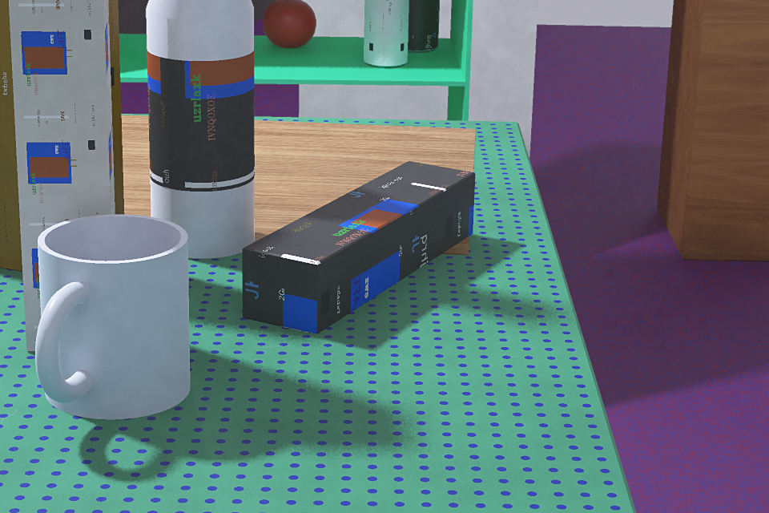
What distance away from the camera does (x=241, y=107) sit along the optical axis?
0.966 meters

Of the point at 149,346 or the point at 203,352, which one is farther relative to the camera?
the point at 203,352

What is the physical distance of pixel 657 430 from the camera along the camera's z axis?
108.81 inches

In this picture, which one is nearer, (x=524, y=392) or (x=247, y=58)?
(x=524, y=392)

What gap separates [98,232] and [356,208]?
0.181 metres

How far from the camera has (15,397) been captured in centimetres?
80.2

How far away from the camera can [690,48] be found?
11.436ft

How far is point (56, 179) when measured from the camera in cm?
82.3

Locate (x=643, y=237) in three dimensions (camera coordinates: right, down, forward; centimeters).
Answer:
(54.9, -4.0, 365.6)

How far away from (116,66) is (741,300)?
253.5cm

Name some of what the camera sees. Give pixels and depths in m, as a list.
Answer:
- mug (114, 316): 0.765 m

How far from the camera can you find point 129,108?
454.2cm

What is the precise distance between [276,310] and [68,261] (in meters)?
0.155

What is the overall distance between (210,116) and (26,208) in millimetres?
159

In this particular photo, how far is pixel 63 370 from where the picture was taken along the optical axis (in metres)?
0.780

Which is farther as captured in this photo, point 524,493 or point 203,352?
point 203,352

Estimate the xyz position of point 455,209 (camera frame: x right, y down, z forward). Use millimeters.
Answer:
(41, -27, 1004)

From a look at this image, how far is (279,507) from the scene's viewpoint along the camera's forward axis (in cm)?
70.6
